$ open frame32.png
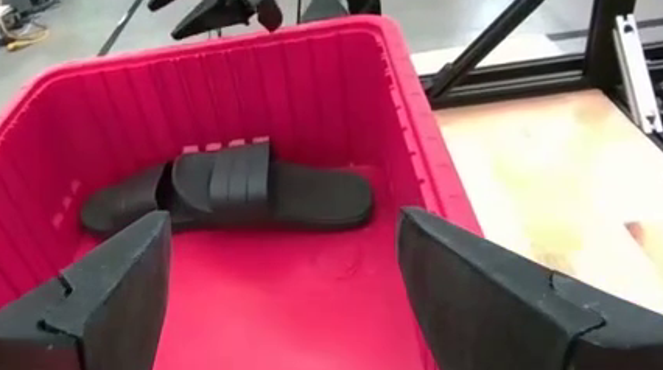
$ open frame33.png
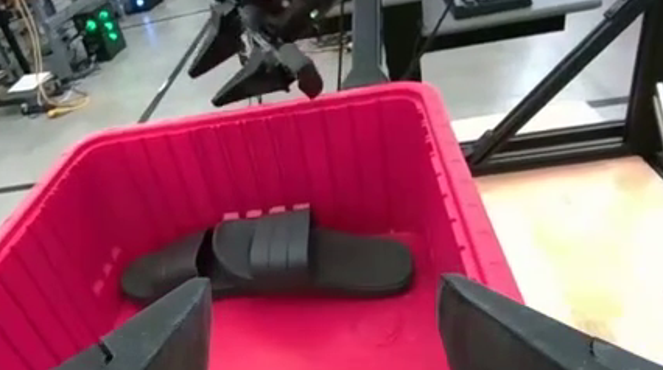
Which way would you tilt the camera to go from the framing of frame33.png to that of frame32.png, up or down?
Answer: Down
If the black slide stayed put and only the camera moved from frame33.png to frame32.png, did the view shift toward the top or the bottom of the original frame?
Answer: The bottom
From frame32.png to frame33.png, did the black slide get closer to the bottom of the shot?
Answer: Yes
